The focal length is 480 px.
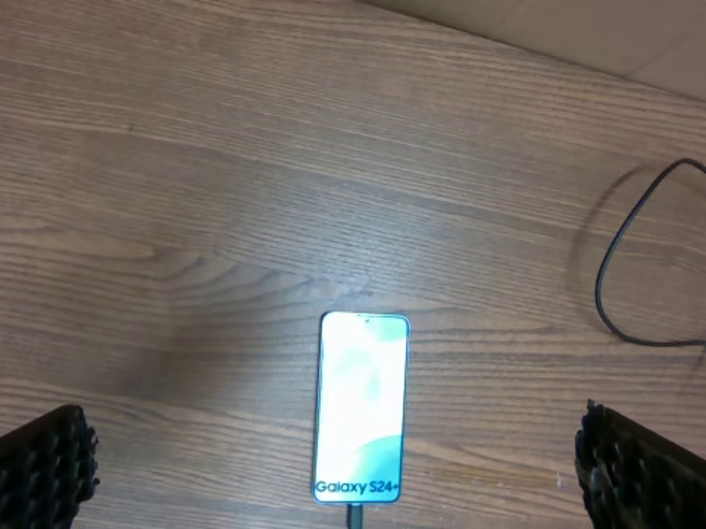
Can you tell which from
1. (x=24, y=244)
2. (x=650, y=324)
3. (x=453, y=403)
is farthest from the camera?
(x=650, y=324)

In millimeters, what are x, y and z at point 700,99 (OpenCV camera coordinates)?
(349, -166, 500)

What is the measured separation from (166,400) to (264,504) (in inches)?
4.62

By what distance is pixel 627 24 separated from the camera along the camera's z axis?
1.342ft

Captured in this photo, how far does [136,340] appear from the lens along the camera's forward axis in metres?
0.37

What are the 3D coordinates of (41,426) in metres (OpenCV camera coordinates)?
(-0.052, 0.027, 0.076)

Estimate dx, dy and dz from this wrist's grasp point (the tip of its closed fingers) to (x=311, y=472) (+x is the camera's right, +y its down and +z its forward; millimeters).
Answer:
(-28, 140, 302)

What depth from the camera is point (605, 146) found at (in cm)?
47.9

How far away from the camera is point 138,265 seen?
1.231ft

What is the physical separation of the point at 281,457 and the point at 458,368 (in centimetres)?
17.1

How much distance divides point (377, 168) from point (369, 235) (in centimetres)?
6.1

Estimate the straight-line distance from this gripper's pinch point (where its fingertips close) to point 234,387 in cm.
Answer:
31.3

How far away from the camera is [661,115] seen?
1.624 feet

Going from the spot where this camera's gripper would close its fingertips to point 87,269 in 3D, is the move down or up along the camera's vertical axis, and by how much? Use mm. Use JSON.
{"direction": "up", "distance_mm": 30}

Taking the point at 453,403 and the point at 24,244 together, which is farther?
the point at 453,403

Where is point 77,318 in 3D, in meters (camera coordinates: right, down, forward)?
(-0.218, 0.042, 0.362)

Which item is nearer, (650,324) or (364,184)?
(364,184)

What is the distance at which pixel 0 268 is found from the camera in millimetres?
352

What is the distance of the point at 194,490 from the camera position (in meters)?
0.38

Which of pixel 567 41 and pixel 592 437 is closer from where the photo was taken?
pixel 592 437

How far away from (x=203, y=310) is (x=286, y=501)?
172 millimetres

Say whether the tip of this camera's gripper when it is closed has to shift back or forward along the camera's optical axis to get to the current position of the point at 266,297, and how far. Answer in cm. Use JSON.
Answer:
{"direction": "forward", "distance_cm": 30.2}

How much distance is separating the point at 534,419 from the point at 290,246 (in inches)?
10.71

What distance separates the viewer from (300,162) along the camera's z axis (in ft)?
1.34

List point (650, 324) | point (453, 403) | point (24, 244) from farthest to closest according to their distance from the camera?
1. point (650, 324)
2. point (453, 403)
3. point (24, 244)

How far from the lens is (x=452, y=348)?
43.1 cm

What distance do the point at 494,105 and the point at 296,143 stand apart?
0.628 feet
